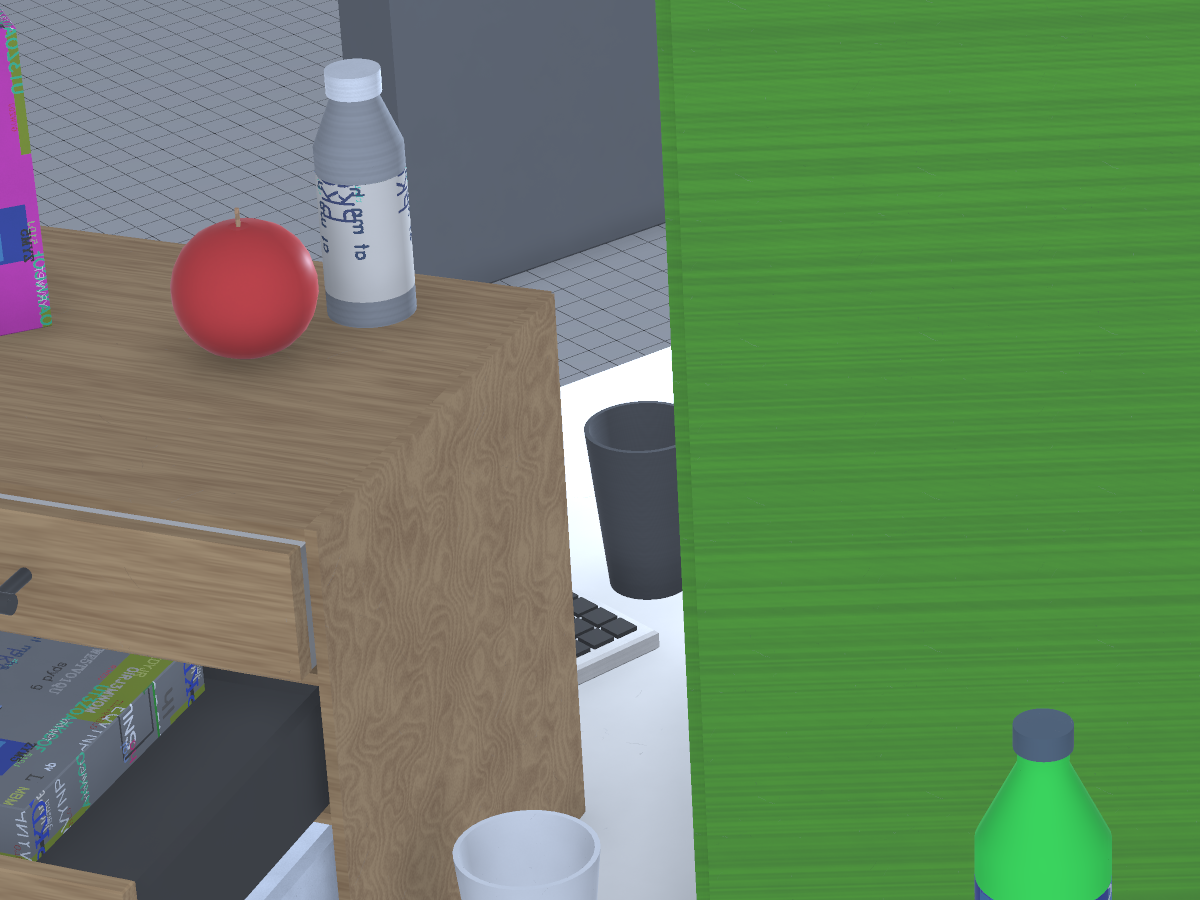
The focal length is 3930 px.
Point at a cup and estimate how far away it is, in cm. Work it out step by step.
Pixel: (637, 496)
Edges: (628, 402), (637, 598)
Size in pixels = √((637 − 628)² + (598 − 402)²) = 196 px
Actual size ≈ 12.6 cm
Distance from the camera = focal length × actual size ÷ size in pixels = 3930 × 12.6 ÷ 196 = 252.6 cm
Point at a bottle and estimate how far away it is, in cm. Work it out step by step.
Pixel: (363, 201)
Edges: (351, 59), (373, 327)
Size in pixels = √((373 − 351)² + (327 − 59)²) = 269 px
Actual size ≈ 14.5 cm
Distance from the camera = focal length × actual size ÷ size in pixels = 3930 × 14.5 ÷ 269 = 211.8 cm
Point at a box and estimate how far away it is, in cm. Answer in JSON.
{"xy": [75, 729], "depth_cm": 200.0}
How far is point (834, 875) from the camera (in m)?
2.107
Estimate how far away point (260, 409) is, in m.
2.034
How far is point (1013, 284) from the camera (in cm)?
194.9
